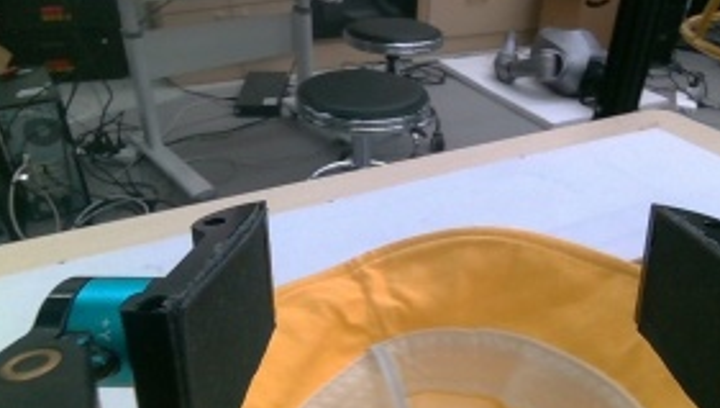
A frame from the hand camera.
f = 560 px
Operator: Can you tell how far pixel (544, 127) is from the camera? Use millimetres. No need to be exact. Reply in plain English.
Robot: That's 2244 mm.
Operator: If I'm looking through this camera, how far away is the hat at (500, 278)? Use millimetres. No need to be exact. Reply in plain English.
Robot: Approximately 237 mm.
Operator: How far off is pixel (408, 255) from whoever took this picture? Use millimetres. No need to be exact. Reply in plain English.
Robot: Around 249 mm.
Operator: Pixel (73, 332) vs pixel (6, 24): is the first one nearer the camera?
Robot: yes
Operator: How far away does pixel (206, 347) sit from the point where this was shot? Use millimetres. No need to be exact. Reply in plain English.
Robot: I'd estimate 77 mm.
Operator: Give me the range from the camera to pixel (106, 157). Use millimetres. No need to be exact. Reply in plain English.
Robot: About 1960 mm from the camera.
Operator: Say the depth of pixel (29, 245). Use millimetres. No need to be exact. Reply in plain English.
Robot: I'd say 429 mm.
